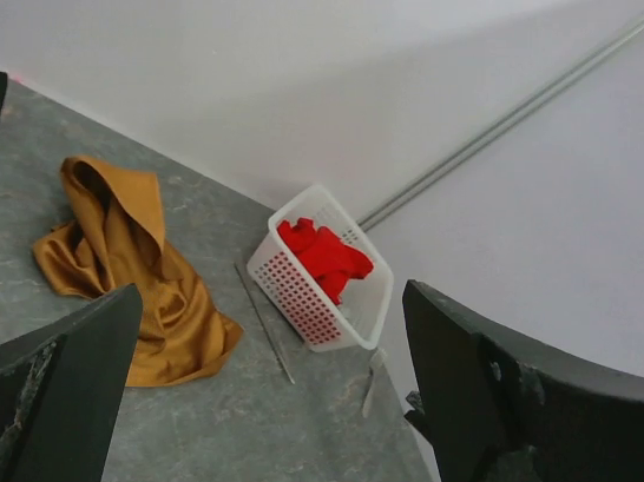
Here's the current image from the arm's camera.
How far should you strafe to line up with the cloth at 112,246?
It's 7.3 inches left.
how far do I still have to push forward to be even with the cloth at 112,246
9.8 inches or so.
